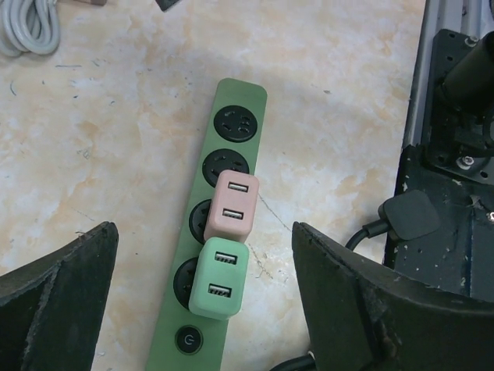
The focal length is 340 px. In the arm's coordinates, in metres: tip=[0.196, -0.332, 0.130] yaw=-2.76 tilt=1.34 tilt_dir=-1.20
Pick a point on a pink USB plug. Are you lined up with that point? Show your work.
Pink USB plug: at (229, 226)
Where the gripper would land, going straight down: (199, 257)
Gap right in the image ≈ 0.017 m
Gap up in the image ≈ 0.018 m
Image right, in the arm's axes = (cos(yaw), sin(yaw)) = (cos(-2.76), sin(-2.76)) = (-0.928, -0.372)
Image up, in the arm's axes = (-sin(yaw), cos(yaw)) = (0.372, -0.928)
Move = gap right × image right + gap up × image up = 0.017 × (-0.928, -0.372) + 0.018 × (0.372, -0.928) = (-0.009, -0.023) m
Goal = tip + move = (0.196, -0.332) + (-0.009, -0.023) = (0.187, -0.355) m
Distance to move = √((-0.009)² + (-0.023)²) = 0.025 m
Lined up (within 0.02 m)? 0.025 ≥ 0.02, so no
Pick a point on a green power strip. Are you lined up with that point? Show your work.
Green power strip: at (190, 335)
Where the gripper would land, going straight down: (199, 257)
Gap right in the image ≈ -0.003 m
Gap up in the image ≈ -0.038 m
Image right, in the arm's axes = (cos(yaw), sin(yaw)) = (cos(-2.76), sin(-2.76)) = (-0.928, -0.372)
Image up, in the arm's axes = (-sin(yaw), cos(yaw)) = (0.372, -0.928)
Move = gap right × image right + gap up × image up = -0.003 × (-0.928, -0.372) + (-0.038) × (0.372, -0.928) = (-0.011, 0.036) m
Goal = tip + move = (0.196, -0.332) + (-0.011, 0.036) = (0.185, -0.296) m
Distance to move = √((-0.011)² + 0.036²) = 0.038 m
Lined up (within 0.02 m)? 0.038 ≥ 0.02, so no
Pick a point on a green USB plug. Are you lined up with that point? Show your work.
Green USB plug: at (218, 289)
Where the gripper would land, going straight down: (199, 257)
Gap right in the image ≈ 0.010 m
Gap up in the image ≈ -0.017 m
Image right, in the arm's axes = (cos(yaw), sin(yaw)) = (cos(-2.76), sin(-2.76)) = (-0.928, -0.372)
Image up, in the arm's axes = (-sin(yaw), cos(yaw)) = (0.372, -0.928)
Move = gap right × image right + gap up × image up = 0.010 × (-0.928, -0.372) + (-0.017) × (0.372, -0.928) = (-0.016, 0.012) m
Goal = tip + move = (0.196, -0.332) + (-0.016, 0.012) = (0.180, -0.320) m
Distance to move = √((-0.016)² + 0.012²) = 0.02000 m
Lined up (within 0.02 m)? 0.02000 ≥ 0.02, so no
